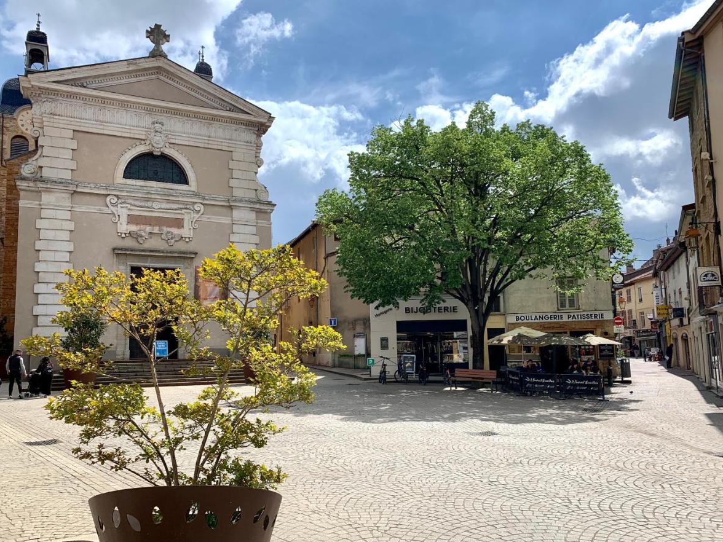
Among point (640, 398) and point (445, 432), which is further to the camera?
point (640, 398)

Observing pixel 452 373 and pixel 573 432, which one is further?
pixel 452 373

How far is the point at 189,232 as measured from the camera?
27.9 meters

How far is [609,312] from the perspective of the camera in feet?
95.2

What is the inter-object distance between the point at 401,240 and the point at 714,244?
10.1m

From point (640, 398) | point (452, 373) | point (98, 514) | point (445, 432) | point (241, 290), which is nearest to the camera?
point (98, 514)

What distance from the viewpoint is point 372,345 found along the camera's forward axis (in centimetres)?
2981

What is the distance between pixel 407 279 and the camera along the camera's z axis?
2078cm

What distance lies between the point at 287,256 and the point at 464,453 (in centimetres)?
596

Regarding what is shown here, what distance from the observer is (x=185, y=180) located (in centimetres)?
2871

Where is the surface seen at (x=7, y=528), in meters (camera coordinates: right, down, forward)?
(-3.58, 2.60, 6.15)

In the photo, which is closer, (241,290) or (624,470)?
(241,290)

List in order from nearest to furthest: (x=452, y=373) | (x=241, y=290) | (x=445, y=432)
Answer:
(x=241, y=290) → (x=445, y=432) → (x=452, y=373)

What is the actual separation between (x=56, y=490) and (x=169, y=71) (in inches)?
969

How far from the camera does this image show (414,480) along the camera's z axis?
822 centimetres

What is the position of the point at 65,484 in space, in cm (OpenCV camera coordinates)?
(-388, 280, 799)

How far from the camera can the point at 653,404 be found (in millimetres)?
18147

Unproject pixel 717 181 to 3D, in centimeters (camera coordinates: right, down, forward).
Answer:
(1012, -254, 1729)

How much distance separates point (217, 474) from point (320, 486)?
307cm

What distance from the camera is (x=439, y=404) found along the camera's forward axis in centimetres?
1761

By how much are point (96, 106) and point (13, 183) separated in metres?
7.66

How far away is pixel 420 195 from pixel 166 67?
14548 millimetres

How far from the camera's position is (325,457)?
9.84 metres
